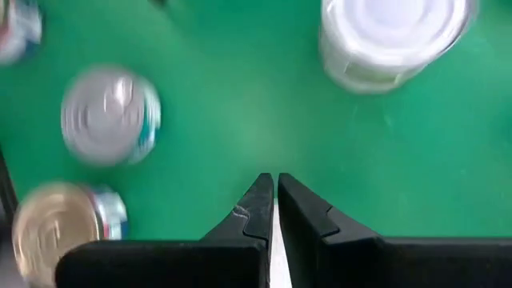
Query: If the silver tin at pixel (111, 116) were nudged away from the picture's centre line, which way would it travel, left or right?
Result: left
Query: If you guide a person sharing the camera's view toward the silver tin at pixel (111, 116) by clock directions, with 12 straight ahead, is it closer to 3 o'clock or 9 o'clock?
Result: 9 o'clock
